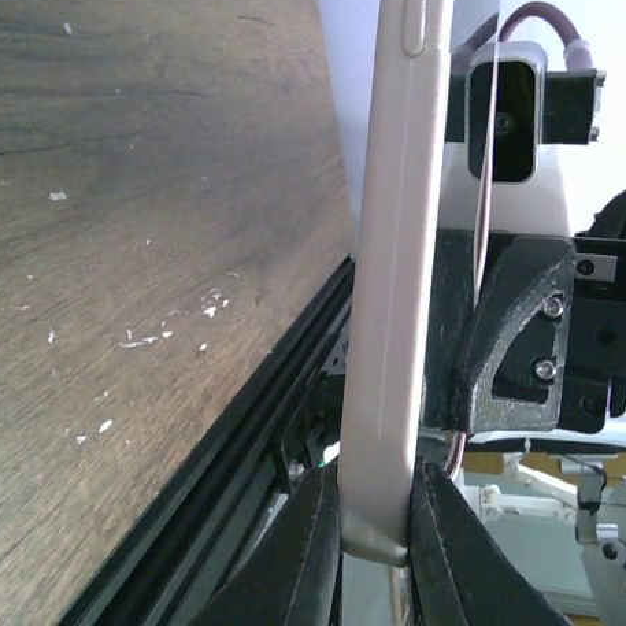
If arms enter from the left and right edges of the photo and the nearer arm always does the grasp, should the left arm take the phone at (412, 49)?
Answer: no
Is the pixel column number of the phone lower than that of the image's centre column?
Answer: no
